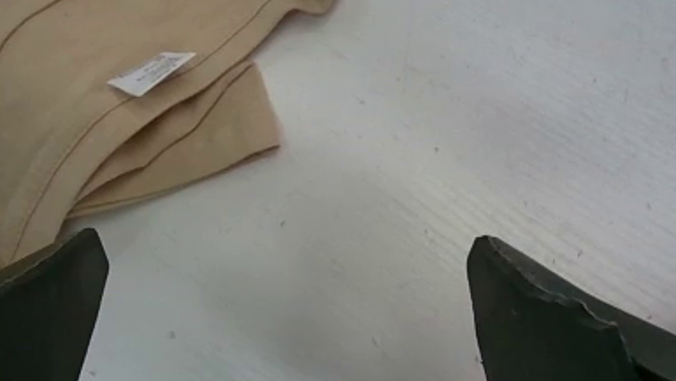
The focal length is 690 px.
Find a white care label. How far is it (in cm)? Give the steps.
Pixel: (162, 65)
Edges: (121, 90), (191, 53)
Apparent span = sqrt((191 - 121)^2 + (90 - 53)^2) = 79 px
Actual span ≈ 3.5 cm
Distance from the camera = focal length * actual span / apparent span = 690 * 3.5 / 79 = 30.6 cm
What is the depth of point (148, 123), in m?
0.288
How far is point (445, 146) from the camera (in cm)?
28.9
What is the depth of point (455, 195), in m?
0.285
